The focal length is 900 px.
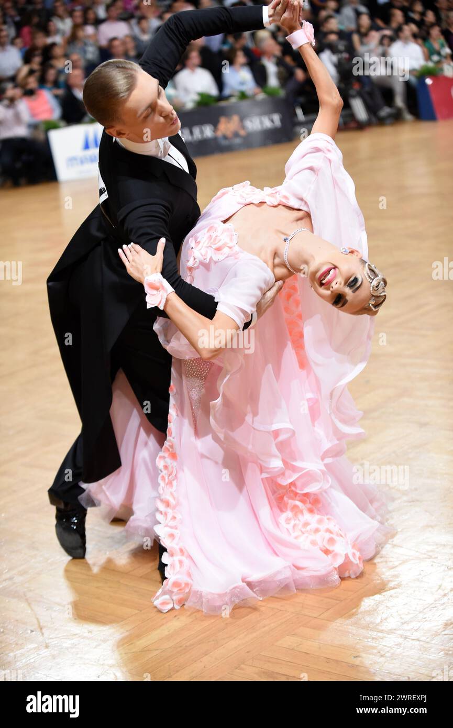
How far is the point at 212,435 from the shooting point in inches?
119

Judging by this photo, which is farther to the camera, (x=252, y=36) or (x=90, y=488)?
(x=252, y=36)

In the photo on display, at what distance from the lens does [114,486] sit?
10.7 feet

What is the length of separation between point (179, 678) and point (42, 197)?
9.99 metres

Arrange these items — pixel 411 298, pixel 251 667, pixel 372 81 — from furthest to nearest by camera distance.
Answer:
pixel 372 81, pixel 411 298, pixel 251 667

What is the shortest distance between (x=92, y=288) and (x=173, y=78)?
40.1ft

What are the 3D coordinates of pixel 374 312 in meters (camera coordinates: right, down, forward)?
(0.45, -0.16, 2.72)

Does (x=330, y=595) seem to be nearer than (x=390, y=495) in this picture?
Yes

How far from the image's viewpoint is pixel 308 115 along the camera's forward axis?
1493cm

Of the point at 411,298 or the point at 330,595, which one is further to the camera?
the point at 411,298

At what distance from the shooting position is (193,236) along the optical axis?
9.46 feet

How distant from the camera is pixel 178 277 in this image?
2635 mm

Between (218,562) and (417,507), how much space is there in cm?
85

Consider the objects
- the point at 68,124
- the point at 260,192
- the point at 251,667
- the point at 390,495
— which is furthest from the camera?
the point at 68,124

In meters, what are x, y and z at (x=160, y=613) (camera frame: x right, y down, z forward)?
(-0.21, 0.80, 2.89)

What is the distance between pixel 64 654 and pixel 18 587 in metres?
0.53

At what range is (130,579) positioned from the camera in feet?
10.3

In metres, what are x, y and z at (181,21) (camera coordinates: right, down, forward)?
(-0.15, -1.14, 2.99)

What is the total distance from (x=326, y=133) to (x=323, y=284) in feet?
2.11

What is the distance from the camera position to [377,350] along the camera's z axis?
195 inches

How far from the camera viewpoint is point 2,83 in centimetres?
1309

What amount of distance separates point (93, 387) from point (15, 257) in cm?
542

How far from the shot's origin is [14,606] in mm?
3008
